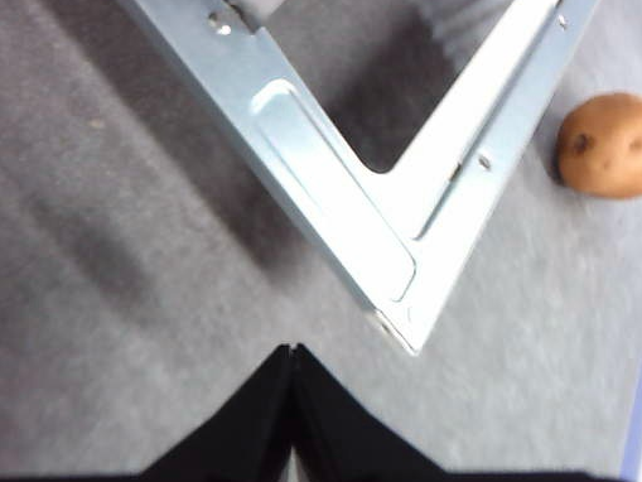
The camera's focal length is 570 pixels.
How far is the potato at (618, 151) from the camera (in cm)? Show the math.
Physical span ≈ 6.3 cm
Edge pixels: (618, 92), (618, 199)
Span in pixels = 199 − 92 = 107 px
Depth = focal length × physical span / span in pixels = 570 × 6.3 / 107 = 33.6 cm
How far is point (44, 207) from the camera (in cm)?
15.4
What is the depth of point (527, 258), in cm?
31.9
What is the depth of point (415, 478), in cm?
5.7
